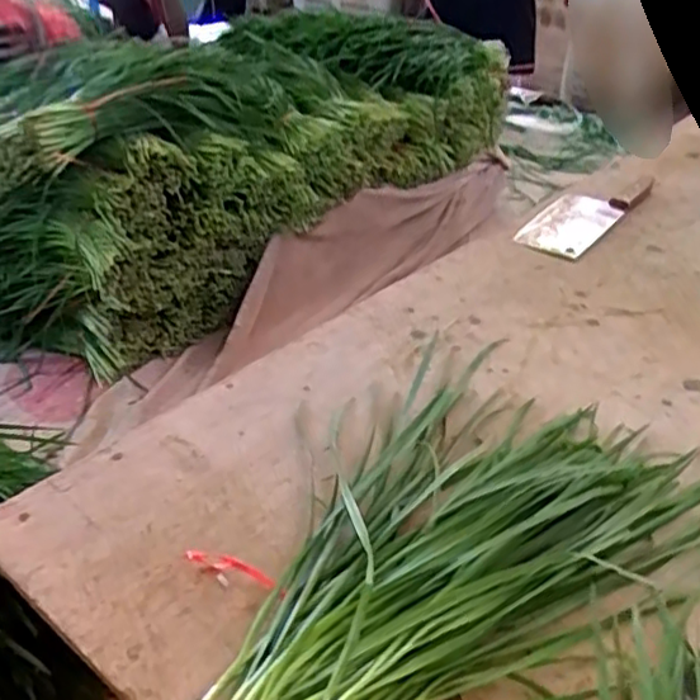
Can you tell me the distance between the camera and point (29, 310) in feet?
4.107

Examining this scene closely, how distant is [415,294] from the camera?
0.781 meters

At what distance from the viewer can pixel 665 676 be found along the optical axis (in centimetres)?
42.2

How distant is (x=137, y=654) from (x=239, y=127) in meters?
1.049

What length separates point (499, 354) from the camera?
2.305ft

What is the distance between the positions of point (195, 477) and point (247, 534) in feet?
0.217

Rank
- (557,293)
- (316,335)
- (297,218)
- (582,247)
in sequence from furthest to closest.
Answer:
1. (297,218)
2. (582,247)
3. (557,293)
4. (316,335)

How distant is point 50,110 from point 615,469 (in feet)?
3.010

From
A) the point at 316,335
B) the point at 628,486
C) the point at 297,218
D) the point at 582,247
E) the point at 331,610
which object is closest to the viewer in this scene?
the point at 331,610

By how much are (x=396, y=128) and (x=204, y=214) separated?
45.0 cm

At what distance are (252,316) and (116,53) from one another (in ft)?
1.611

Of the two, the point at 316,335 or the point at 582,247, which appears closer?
the point at 316,335

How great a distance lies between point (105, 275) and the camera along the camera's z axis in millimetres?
1129

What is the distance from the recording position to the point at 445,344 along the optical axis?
0.709 m

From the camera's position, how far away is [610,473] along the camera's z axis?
0.564m

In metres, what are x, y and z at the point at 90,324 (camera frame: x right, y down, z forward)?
(-0.445, -0.045, 1.280)

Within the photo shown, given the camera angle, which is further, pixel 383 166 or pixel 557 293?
pixel 383 166

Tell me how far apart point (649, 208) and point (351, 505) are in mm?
694

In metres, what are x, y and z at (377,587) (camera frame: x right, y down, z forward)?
(0.016, 0.139, 0.436)

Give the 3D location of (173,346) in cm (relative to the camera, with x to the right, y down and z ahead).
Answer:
(-31.5, -0.6, 133.0)

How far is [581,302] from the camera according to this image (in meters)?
0.784

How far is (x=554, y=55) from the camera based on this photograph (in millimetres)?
2455

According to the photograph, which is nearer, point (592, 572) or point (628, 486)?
point (592, 572)
